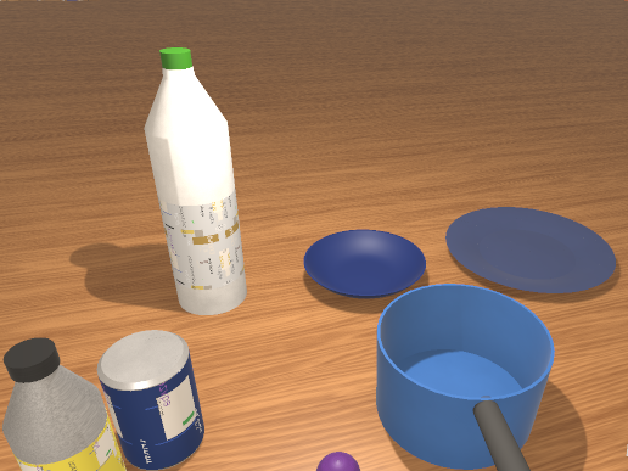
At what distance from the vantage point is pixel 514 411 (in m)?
0.450

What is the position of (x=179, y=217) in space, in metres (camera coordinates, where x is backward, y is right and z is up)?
(-0.634, -0.150, 0.020)

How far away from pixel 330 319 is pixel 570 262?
0.380 metres

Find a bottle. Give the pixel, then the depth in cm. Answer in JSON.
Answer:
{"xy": [196, 189], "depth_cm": 61.5}

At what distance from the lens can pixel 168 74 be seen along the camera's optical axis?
58.3 cm

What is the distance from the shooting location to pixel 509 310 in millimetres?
558

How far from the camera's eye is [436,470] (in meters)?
0.486

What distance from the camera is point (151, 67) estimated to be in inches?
72.04

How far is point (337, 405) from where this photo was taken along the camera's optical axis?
56.0 centimetres

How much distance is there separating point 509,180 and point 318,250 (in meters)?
0.474

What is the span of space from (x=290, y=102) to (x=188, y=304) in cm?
91.5

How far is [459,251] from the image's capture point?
789 millimetres

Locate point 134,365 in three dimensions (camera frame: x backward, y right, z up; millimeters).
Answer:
(-469, -149, -110)

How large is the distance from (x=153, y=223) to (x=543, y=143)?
870 mm

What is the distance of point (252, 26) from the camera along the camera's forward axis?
250.6 cm
